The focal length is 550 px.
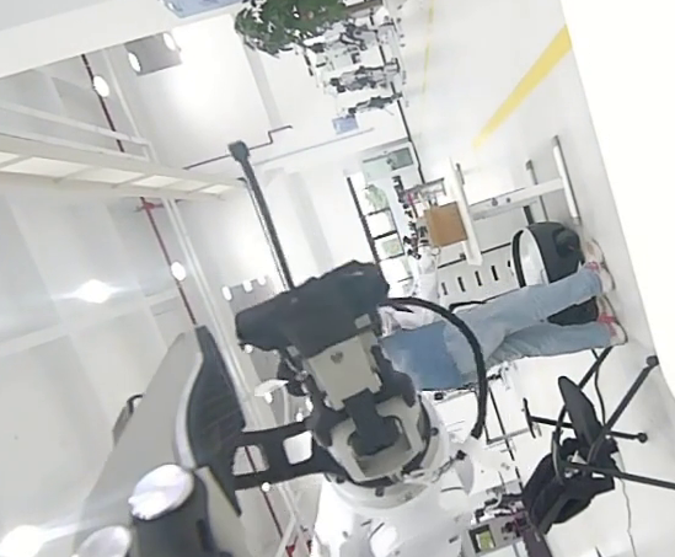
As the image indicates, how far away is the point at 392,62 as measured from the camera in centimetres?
623.8

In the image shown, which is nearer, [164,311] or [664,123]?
[664,123]

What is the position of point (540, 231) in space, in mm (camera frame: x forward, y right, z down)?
(2744, 1088, -245)

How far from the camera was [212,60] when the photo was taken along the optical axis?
7098 millimetres

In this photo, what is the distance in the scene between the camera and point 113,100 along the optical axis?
23.839 ft

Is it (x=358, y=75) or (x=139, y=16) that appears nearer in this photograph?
(x=139, y=16)

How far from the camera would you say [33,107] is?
641.4 cm

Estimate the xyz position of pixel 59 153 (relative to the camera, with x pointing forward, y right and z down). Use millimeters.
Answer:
(6145, -2490, -1183)

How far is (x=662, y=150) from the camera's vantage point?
393 mm

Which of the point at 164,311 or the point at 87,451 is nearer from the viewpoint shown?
the point at 87,451

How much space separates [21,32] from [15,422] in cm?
302.7

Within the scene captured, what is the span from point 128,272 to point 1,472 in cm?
249.4

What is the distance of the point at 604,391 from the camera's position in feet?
9.835

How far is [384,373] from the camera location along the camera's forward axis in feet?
0.788

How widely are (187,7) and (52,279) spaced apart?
9.055 feet

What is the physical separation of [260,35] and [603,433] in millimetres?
4834

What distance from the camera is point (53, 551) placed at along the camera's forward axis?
4811 mm
